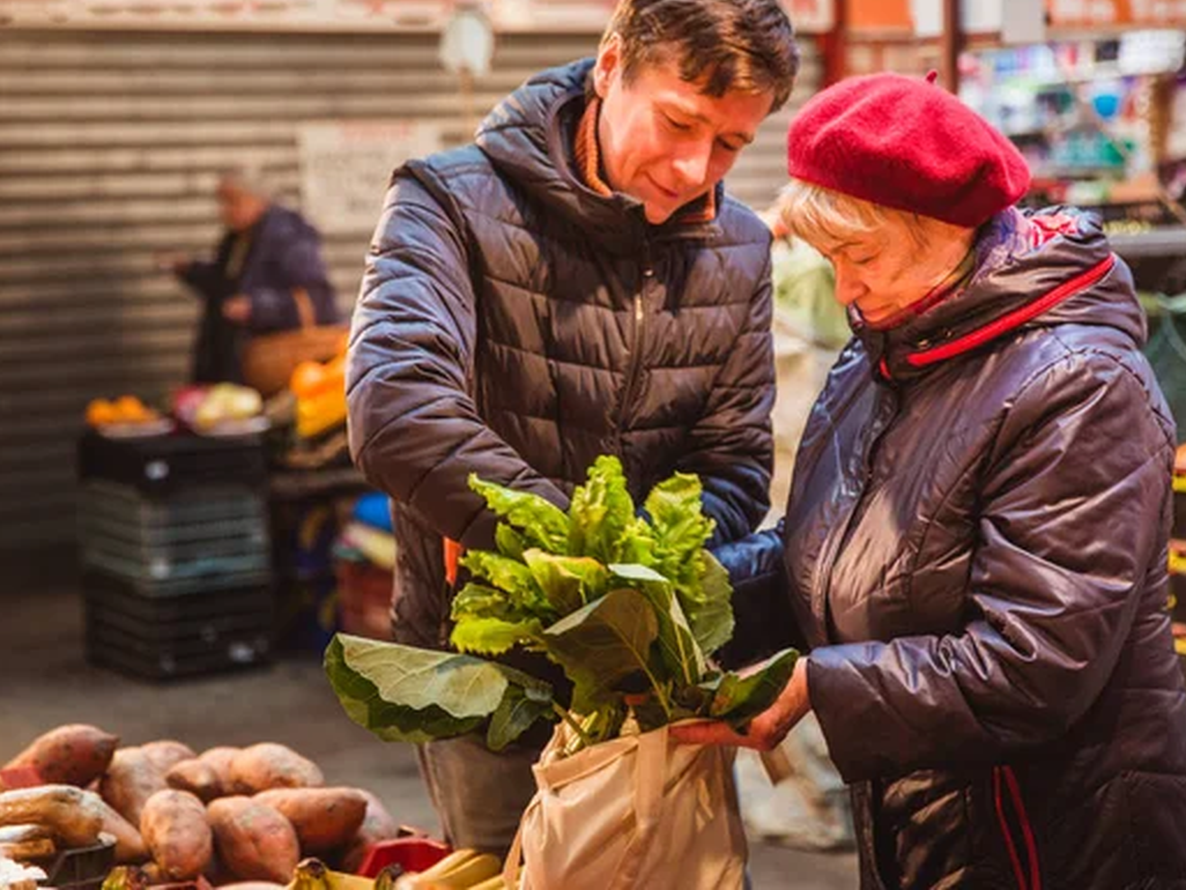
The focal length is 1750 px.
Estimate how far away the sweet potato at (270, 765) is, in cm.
331.1
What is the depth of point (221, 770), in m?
3.350
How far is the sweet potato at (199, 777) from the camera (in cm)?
327.3
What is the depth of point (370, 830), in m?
3.158
